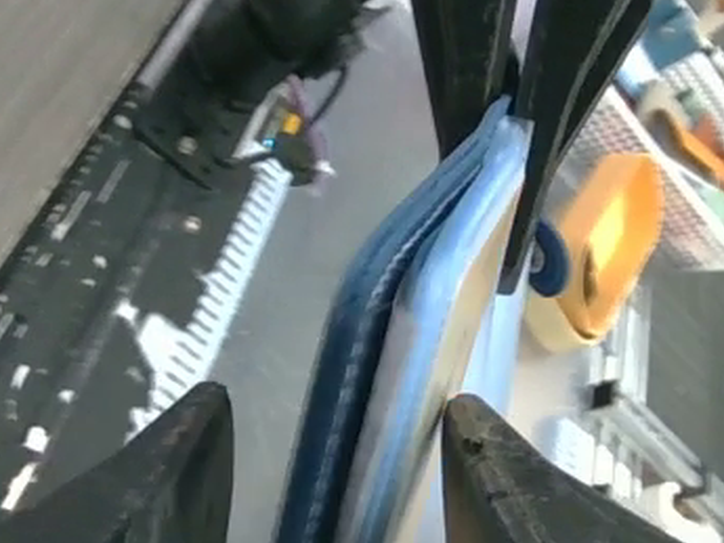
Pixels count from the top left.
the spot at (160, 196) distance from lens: 57.4 cm
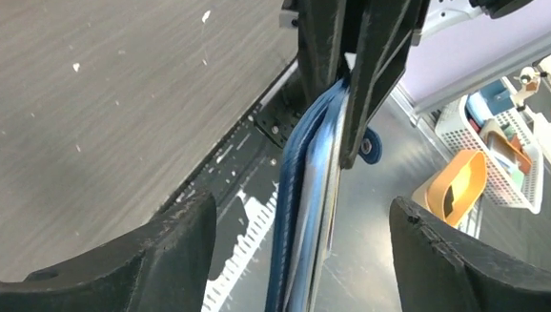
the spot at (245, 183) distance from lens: 60.3 cm
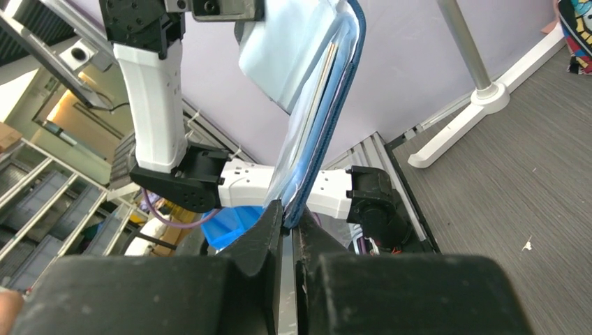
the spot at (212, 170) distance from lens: 44.6 cm
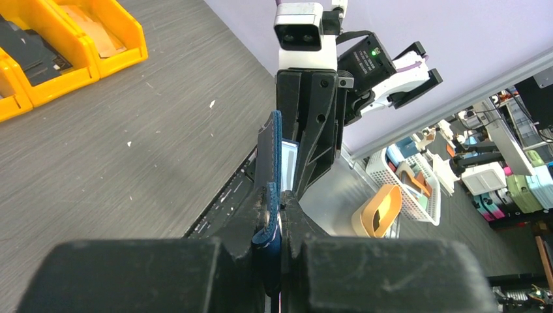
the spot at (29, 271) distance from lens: 37.4 cm
